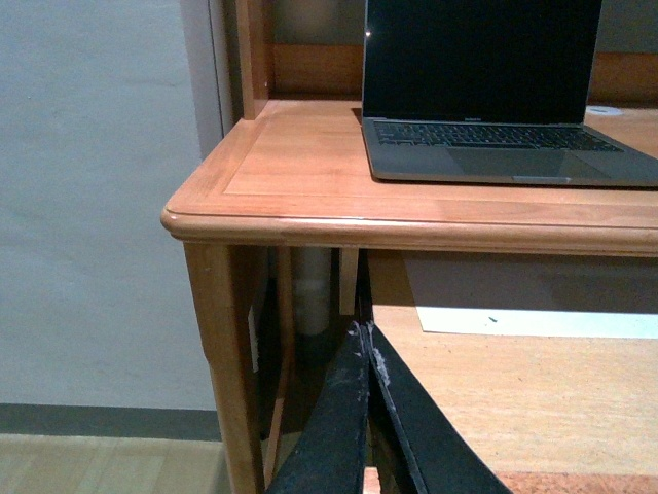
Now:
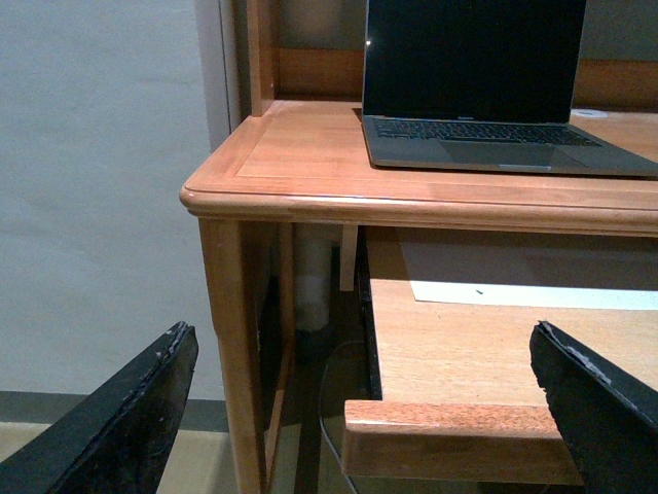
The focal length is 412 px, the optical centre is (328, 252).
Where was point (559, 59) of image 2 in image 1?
[574, 54]
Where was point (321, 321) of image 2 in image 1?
[321, 325]
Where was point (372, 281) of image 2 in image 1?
[375, 308]
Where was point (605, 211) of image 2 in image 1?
[633, 231]
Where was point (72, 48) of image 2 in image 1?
[49, 49]
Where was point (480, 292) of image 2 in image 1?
[494, 320]
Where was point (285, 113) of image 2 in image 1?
[279, 115]
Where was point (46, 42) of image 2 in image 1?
[21, 42]
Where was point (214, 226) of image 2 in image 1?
[200, 250]
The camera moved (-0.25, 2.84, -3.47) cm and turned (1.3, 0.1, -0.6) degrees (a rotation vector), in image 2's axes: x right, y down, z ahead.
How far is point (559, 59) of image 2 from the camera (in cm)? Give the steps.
Same point in image 1: (574, 54)
Lens distortion: small
With the camera's turn undone = (574, 54) rotated by (-1.3, -0.1, 0.6) degrees = (572, 68)
Shift in x = 572 − 559 = 13 px
Pixels from centre = 572 − 328 = 244 px
Depth = (focal length × move right − pixels from centre × move ahead) ÷ shift = (412 × (-0.25) − 244 × (-3.47)) ÷ 13 = (-103 − (-846.68)) ÷ 13 = 743.68 ÷ 13 = 57.2 cm
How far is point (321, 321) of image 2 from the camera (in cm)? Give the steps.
Same point in image 1: (321, 325)
Lens distortion: small
With the camera's turn undone = (321, 325) rotated by (-1.3, -0.1, 0.6) degrees = (319, 335)
Shift in y = 335 − 321 = 14 px
Pixels from centre = 335 − 252 = 83 px
Depth = (focal length × move down − pixels from centre × move ahead) ÷ shift = (412 × 2.84 − 83 × (-3.47)) ÷ 14 = (1170.08 − (-288.01)) ÷ 14 = 1458.09 ÷ 14 = 104.1 cm
